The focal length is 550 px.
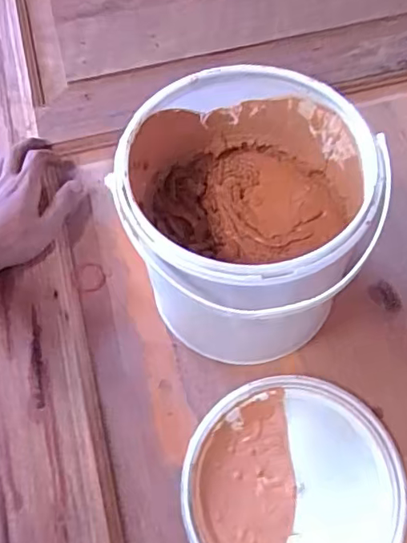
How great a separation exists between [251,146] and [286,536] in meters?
0.328

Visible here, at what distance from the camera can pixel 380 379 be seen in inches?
19.48

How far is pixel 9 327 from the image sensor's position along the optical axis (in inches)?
20.34

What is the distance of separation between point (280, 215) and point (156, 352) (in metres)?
0.171

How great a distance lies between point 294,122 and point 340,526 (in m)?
0.329

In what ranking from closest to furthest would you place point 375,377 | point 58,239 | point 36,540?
point 36,540, point 375,377, point 58,239

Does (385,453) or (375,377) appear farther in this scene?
(375,377)

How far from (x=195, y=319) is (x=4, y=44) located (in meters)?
0.465

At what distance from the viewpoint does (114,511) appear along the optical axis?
45.0 centimetres

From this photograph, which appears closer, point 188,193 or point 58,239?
point 188,193

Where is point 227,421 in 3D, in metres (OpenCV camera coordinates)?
(0.021, 0.129, 0.471)

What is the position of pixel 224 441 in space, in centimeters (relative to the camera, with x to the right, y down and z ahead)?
(1.8, 14.4, 46.4)

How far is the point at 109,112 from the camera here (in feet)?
2.078

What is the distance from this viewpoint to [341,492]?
44.0 cm

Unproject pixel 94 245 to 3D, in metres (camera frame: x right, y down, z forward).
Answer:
(-0.112, -0.027, 0.568)

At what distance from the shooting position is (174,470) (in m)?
0.452

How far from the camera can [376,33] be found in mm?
680

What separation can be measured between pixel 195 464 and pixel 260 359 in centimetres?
10.8

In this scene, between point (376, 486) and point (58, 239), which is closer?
point (376, 486)

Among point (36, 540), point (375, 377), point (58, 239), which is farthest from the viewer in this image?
point (58, 239)

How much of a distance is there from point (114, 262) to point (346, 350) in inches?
9.62

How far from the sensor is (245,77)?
16.45 inches

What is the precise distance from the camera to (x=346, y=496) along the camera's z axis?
438 millimetres
